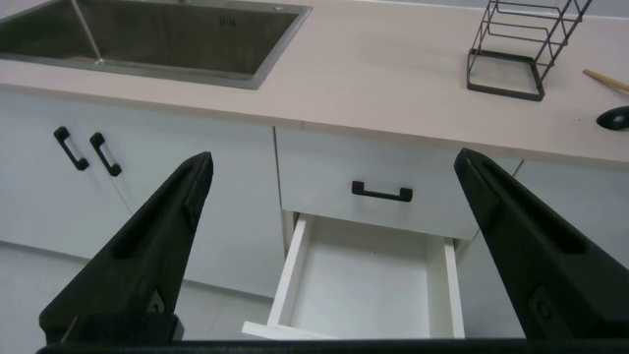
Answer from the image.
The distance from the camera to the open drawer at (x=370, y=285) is 0.734 metres.
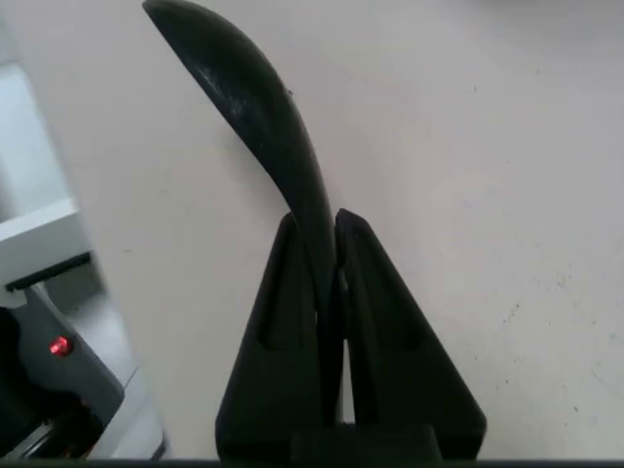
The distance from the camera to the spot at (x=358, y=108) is 0.181 metres.
